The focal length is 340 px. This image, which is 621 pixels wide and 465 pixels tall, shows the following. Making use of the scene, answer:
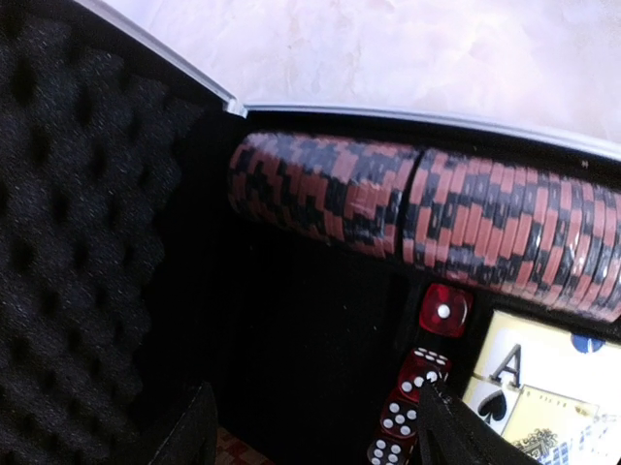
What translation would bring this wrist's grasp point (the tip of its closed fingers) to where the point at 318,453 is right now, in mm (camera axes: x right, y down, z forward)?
(2, 40, 26)

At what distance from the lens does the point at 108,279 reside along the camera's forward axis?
11.6 cm

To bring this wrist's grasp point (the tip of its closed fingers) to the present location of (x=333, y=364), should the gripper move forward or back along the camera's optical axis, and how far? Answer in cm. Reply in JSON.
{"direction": "forward", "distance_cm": 3.1}

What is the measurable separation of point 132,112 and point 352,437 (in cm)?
14.6

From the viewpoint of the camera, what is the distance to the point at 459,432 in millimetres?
63

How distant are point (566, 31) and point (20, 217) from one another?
21.9 centimetres

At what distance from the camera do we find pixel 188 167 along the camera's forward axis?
0.455 ft

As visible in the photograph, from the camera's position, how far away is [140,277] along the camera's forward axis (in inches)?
5.22

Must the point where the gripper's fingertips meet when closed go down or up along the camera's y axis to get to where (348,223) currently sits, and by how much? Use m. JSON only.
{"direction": "up", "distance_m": 0.054}

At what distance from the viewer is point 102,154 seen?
0.331 feet

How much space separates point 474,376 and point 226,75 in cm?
21.6

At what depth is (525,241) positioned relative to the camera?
0.246 ft

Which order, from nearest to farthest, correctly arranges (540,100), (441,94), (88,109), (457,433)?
(457,433), (88,109), (540,100), (441,94)

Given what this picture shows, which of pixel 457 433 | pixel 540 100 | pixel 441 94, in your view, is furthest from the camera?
pixel 441 94

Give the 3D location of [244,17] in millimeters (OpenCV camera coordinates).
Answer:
(-48, -153, 208)

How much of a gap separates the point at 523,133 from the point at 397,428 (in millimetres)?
107

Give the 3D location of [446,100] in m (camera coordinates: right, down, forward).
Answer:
(0.058, -0.057, 0.132)

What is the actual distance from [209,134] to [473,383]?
13.8 cm

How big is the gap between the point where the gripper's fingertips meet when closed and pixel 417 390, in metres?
0.037

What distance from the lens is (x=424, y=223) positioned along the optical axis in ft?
0.294

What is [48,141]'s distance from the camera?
3.11 inches

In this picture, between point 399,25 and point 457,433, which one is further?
point 399,25

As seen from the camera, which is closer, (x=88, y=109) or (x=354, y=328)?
(x=88, y=109)

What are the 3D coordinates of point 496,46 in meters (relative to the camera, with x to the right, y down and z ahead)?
(0.082, -0.084, 0.122)

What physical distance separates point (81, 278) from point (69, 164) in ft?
0.136

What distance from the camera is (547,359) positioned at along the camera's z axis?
81 millimetres

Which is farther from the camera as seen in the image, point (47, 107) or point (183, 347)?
point (183, 347)
